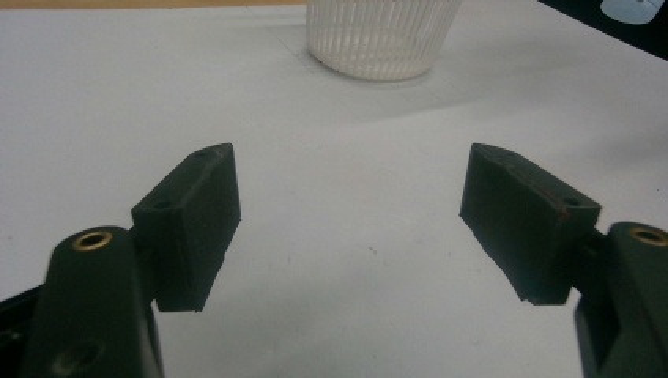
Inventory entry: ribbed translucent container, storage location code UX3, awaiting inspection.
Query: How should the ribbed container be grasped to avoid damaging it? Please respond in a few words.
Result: Gently, with light, even pressure.
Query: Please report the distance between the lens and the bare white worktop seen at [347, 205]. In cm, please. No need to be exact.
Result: 19 centimetres
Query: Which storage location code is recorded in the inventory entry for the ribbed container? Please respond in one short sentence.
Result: The recorded storage location code is UX3.
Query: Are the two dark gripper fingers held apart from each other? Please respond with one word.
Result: Yes
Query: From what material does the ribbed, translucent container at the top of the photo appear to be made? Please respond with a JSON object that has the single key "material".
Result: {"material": "plastic"}
